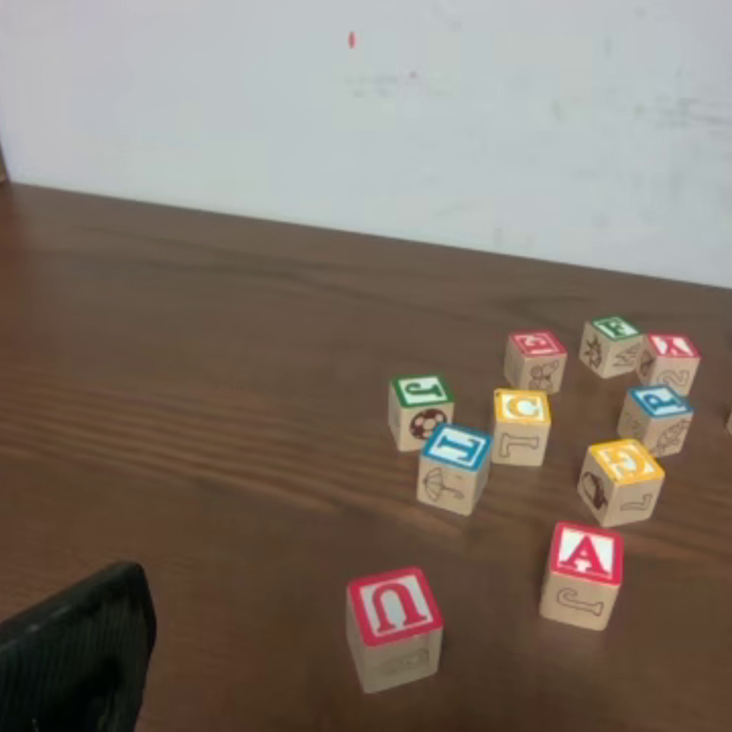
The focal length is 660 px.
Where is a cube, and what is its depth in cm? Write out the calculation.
Pixel: (391, 611)
Opposite edges: (379, 577), (410, 680)
Span in the image = sqrt((410 - 379)^2 + (680 - 577)^2) = 108 px
Physical span ≈ 4.1 cm
Depth = focal length * physical span / span in the image = 660 * 4.1 / 108 = 25.1 cm
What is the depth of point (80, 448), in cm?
34.7
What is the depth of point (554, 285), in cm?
57.1
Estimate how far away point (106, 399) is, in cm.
38.3
